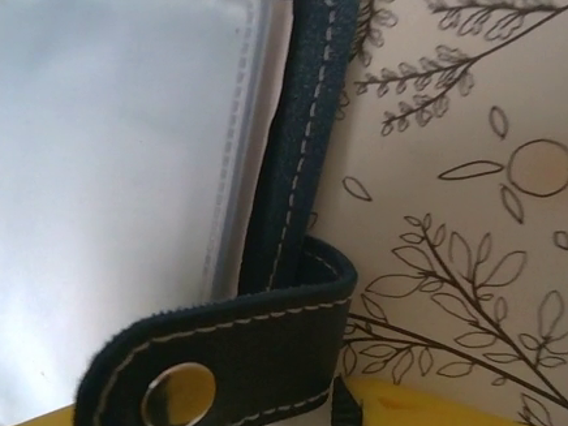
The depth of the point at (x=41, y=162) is 8.7cm.
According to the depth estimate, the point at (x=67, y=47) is 8.1cm from the camera.
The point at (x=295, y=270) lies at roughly 8.5cm from the camera.
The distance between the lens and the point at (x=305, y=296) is 7.0cm.
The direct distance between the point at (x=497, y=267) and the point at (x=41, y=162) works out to 7.9cm.
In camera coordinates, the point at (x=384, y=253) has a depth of 8.8cm.
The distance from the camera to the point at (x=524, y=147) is 8.0cm.
